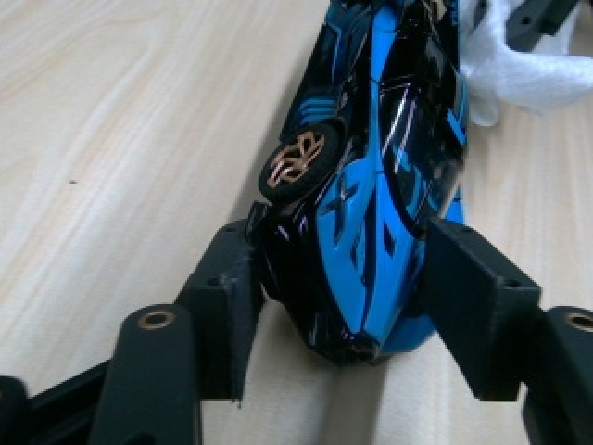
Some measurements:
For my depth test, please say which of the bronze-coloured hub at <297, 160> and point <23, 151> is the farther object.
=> Point <23, 151>
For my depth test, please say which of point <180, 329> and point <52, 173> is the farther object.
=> Point <52, 173>
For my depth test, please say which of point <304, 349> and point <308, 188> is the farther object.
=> Point <304, 349>
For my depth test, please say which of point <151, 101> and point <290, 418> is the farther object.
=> Point <151, 101>
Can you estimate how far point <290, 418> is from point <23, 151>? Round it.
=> 5 inches
